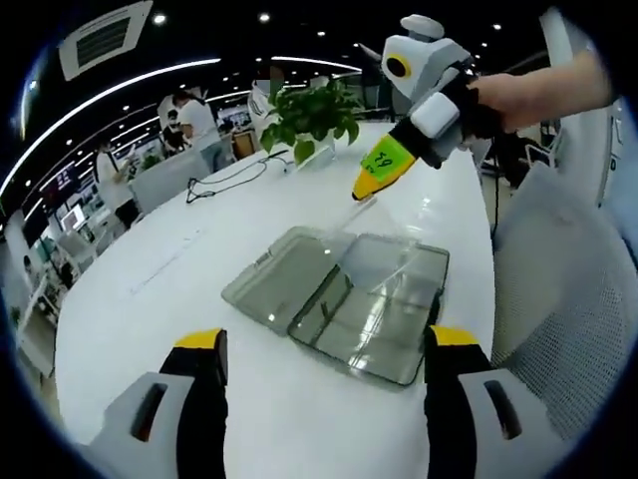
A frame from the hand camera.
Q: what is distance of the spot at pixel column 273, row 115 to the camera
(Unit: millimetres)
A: The camera is 599 millimetres from the spot at pixel column 273, row 115.
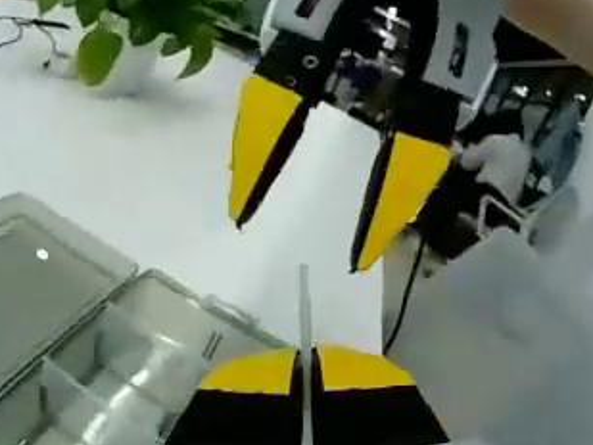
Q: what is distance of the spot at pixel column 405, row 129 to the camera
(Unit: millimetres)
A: The camera is 126 millimetres from the spot at pixel column 405, row 129.
